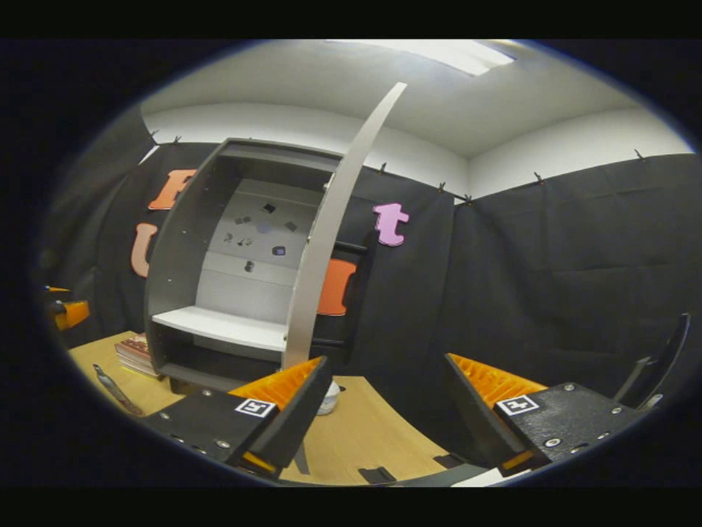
Going by depth from the camera, is the surface at <238, 402> the nearer one relative to the surface at <218, 245>? Answer yes or no.
yes
Please estimate how far the surface at <290, 406> lies from the surface at <208, 274>. [m] Round it.
approx. 0.82 metres
What's the depth of the surface at <216, 364> in this frame? [m] Round it.
approx. 0.55 metres
Give the depth of the surface at <278, 196> relative to the camera. [m] Round it.
approx. 0.79 metres
What's the z-distance of the surface at <233, 274> from the camera? [m] Round it.
approx. 0.74 metres
